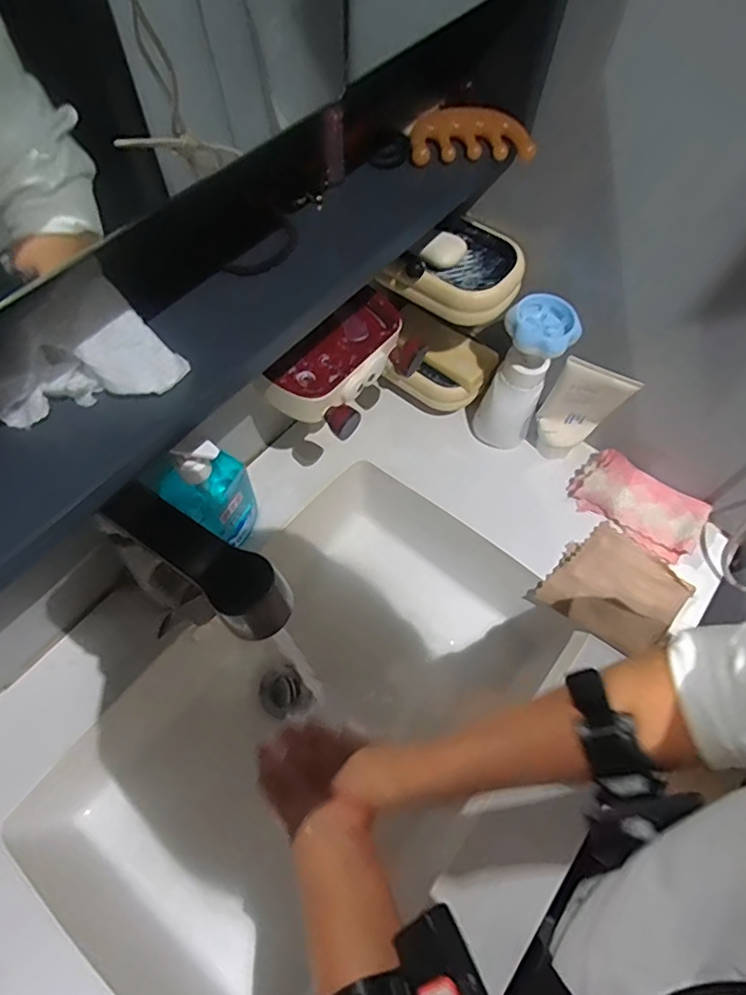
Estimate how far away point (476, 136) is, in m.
0.435
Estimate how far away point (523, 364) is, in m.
0.598
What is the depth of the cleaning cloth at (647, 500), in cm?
64.7
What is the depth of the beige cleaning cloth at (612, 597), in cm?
61.2
